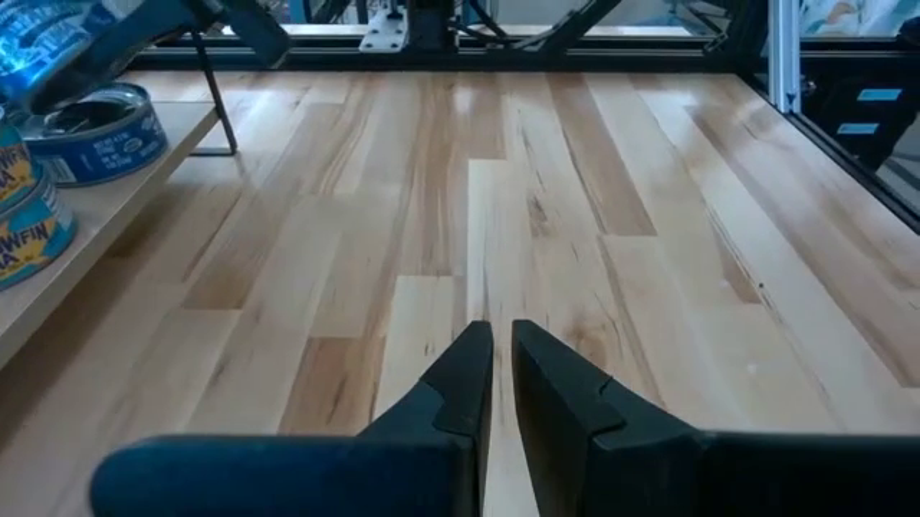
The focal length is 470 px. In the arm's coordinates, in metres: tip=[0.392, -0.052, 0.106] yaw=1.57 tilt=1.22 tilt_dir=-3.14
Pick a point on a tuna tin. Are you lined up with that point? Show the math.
Tuna tin: pixel (97, 141)
Where the gripper would land if it went straight down: below the image
Error right in the image ~ -0.232 m
Error up in the image ~ 0.189 m
Image right, in the arm's axes = (cos(yaw), sin(yaw)) = (cos(1.57), sin(1.57)) = (0.001, 1.000)
Image up, in the arm's axes = (-sin(yaw), cos(yaw)) = (-1.000, 0.001)
Move = error right * image right + error up * image up = -0.232 * (0.001, 1.000) + 0.189 * (-1.000, 0.001) = (-0.189, -0.232) m
Target = tip + move = (0.392, -0.052) + (-0.189, -0.232) = (0.203, -0.284) m
Length of the move = sqrt((-0.189)**2 + (-0.232)**2) = 0.299 m
Lined up (within 0.02 m)? 0.299 >= 0.02, so no
